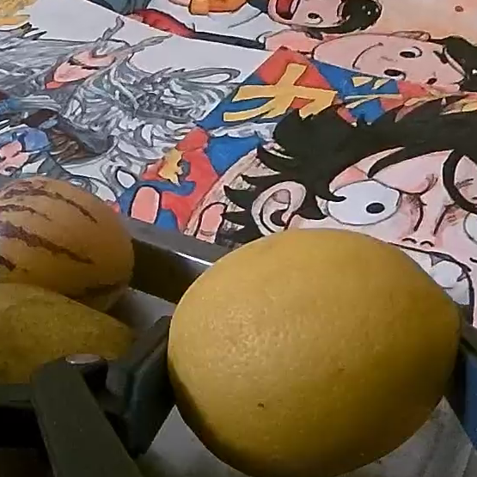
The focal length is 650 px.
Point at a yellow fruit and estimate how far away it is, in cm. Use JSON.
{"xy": [312, 350], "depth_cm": 10.3}
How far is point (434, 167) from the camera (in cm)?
27.2
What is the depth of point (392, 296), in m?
0.11
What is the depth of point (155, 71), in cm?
35.9
